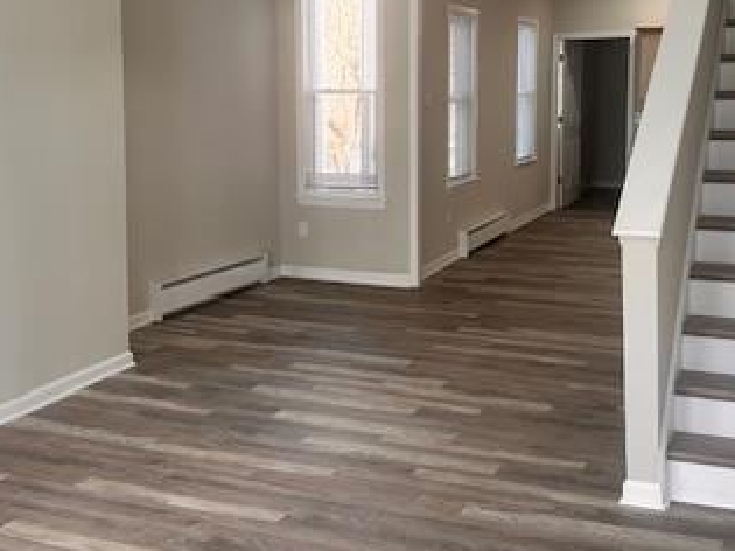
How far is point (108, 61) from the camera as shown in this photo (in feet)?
15.7

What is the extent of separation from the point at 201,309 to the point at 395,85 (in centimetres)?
207

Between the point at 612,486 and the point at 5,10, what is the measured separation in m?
3.03

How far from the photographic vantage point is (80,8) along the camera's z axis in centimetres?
456

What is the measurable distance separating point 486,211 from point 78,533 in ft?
19.7

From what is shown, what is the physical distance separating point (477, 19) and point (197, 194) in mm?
3075

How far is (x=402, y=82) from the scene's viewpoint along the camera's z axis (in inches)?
277

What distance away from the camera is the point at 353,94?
7.21 meters

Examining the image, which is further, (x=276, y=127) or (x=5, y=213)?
(x=276, y=127)

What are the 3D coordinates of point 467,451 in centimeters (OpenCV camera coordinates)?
(39, 68, 406)

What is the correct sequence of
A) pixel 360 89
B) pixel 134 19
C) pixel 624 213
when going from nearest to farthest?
pixel 624 213, pixel 134 19, pixel 360 89

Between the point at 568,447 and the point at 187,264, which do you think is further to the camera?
the point at 187,264

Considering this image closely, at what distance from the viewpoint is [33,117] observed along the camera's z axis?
4.36m

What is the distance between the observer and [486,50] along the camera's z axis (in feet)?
28.0

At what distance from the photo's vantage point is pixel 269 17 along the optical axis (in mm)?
7134

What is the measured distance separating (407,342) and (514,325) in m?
0.73

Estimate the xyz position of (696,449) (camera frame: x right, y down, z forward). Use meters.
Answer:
(1.13, 0.59, 3.57)

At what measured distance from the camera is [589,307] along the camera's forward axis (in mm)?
6509

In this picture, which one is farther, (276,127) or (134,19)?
(276,127)

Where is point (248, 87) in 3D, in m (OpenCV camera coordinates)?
(-0.82, -1.30, 6.95)

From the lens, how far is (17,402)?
14.6ft

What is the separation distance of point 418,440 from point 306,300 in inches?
106

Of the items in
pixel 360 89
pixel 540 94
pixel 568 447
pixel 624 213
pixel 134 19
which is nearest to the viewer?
pixel 624 213
